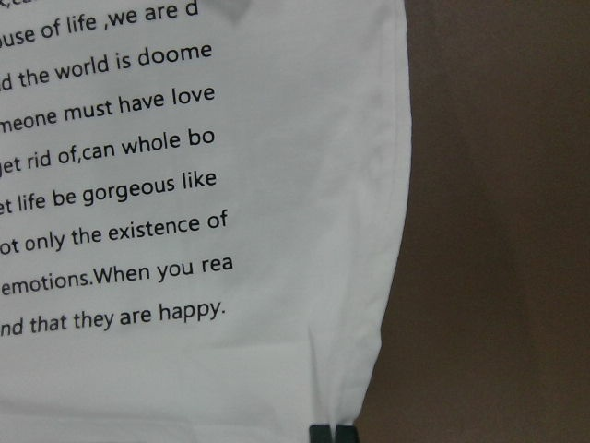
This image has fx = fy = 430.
Tell me: the surface at <196, 147> or the surface at <348, 386>, which is nearer the camera? Tell me briefly. That would be the surface at <348, 386>.
Checking: how far is the surface at <536, 341> from my camera right now? Roughly is fine. Tell me briefly. 21 cm, roughly.
What is the distance between the camera and the surface at <300, 350>? Roughly is fine. Tell me briefly. Estimated at 21 cm.
Can you estimate how far the surface at <536, 341> is from the surface at <2, 211>? Roughly is fine. Tell me briefly. My estimate is 29 cm.
